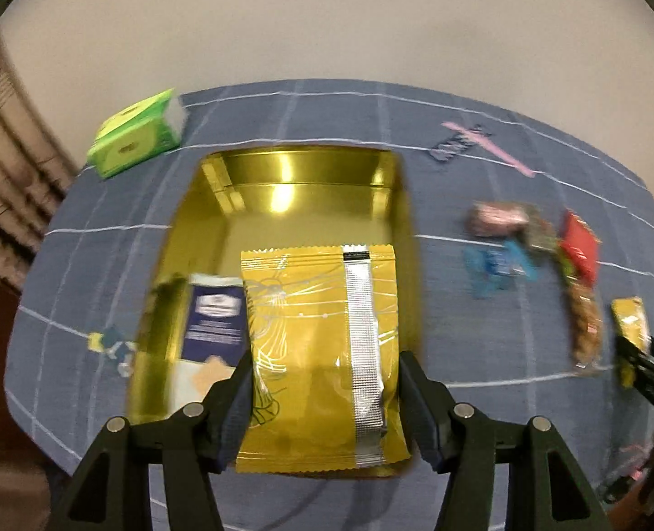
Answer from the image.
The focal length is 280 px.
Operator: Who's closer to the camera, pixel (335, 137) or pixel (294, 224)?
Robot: Pixel (294, 224)
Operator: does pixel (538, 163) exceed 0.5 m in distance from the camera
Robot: No
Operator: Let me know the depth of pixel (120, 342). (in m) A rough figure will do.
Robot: 0.19 m
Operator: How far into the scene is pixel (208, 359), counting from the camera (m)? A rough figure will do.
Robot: 0.17 m
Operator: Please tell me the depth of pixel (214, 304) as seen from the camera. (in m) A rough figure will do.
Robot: 0.19 m
